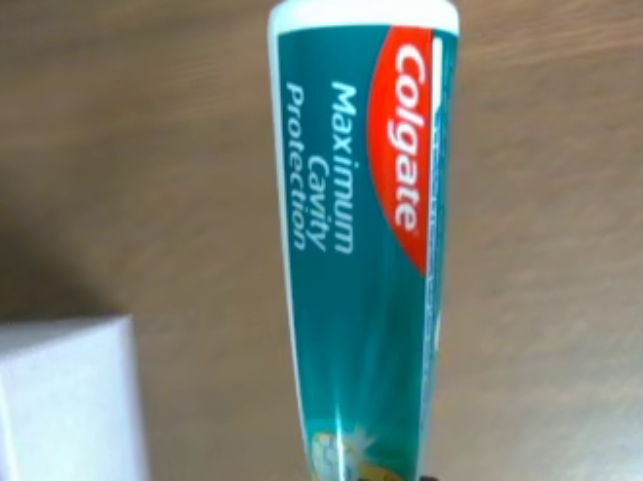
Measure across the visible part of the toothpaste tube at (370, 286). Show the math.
True size ≈ 1.9 cm
Endpoints: (287, 286), (441, 286)
Size in pixels = 441 - 287 = 154 px
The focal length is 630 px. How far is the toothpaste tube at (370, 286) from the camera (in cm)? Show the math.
Depth = focal length × true size / size in pixels = 630 × 1.9 / 154 = 7.8 cm
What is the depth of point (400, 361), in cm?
7.4
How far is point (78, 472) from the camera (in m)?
0.232
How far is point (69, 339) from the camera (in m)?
0.235
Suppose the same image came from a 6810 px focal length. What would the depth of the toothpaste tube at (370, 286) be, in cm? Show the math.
Depth = focal length × true size / size in pixels = 6810 × 1.9 / 154 = 84.0 cm
